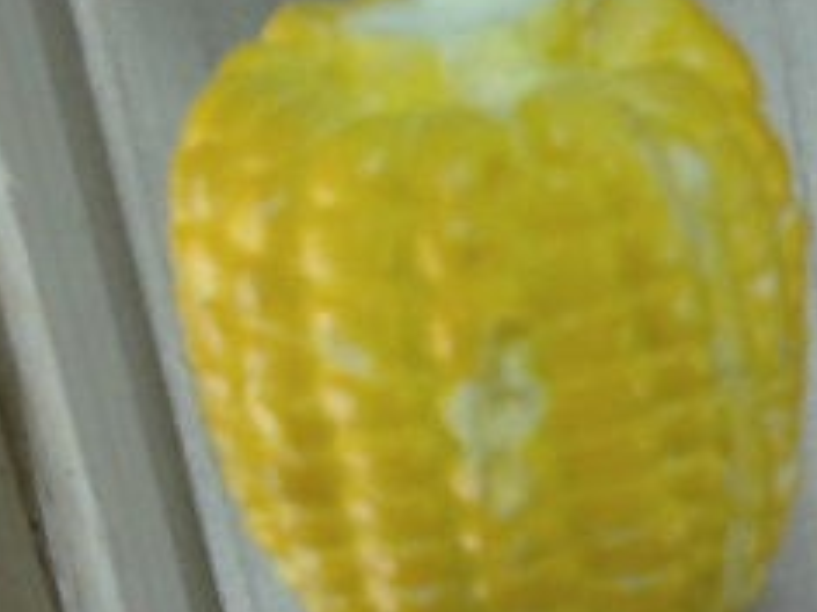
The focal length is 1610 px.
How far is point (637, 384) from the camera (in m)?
0.119
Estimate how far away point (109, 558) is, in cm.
21.3
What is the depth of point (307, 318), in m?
0.120
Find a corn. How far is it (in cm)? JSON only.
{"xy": [495, 227], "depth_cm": 11.8}
